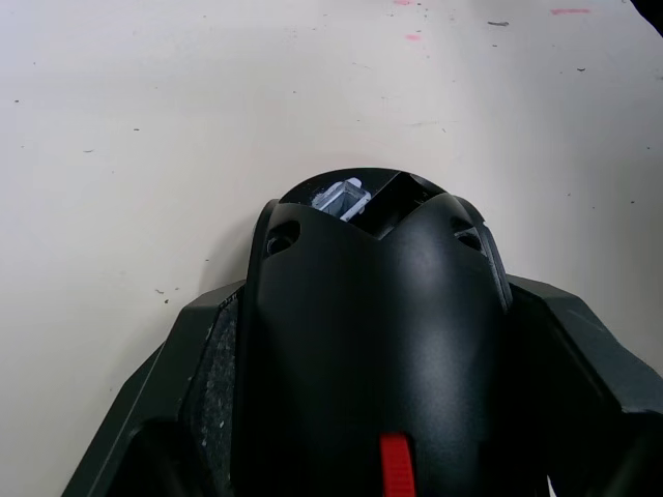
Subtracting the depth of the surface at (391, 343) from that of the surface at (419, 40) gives 11.5 centimetres.
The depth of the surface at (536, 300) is 7.8 centimetres.
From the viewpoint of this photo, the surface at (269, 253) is 9.2 centimetres away.
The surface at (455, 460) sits 6.8 centimetres from the camera.
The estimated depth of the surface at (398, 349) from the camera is 7.7 centimetres.
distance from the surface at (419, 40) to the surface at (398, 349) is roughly 16.7 centimetres
